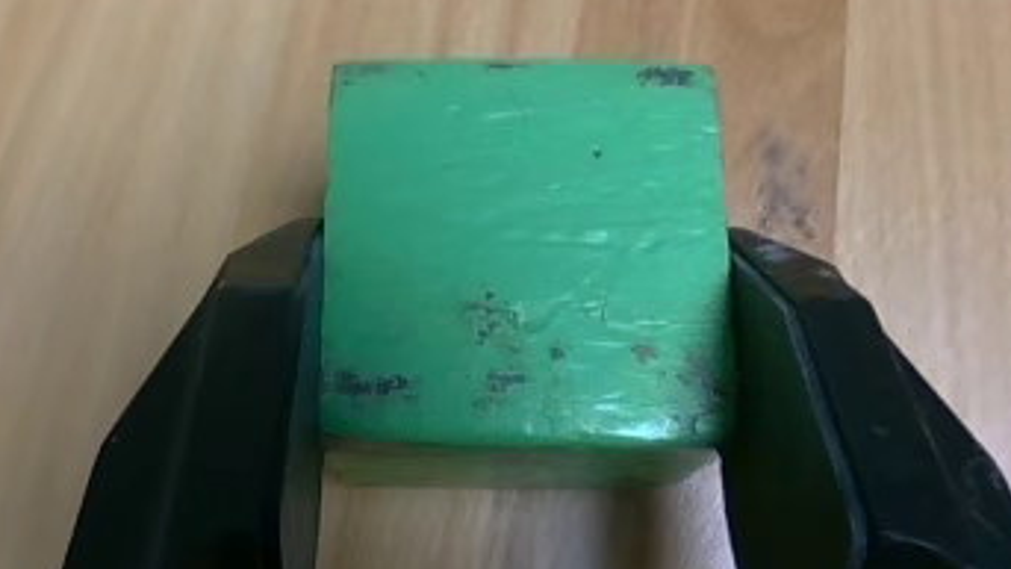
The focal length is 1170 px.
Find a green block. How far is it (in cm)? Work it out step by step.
Location: (523, 213)
Edges: (325, 274), (726, 274)
Apparent span = 726 - 325 = 401 px
Real span: about 3.8 cm
Depth = focal length * real span / apparent span = 1170 * 3.8 / 401 = 11.1 cm
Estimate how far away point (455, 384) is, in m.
0.10
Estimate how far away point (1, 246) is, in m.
0.16
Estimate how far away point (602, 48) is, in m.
0.16
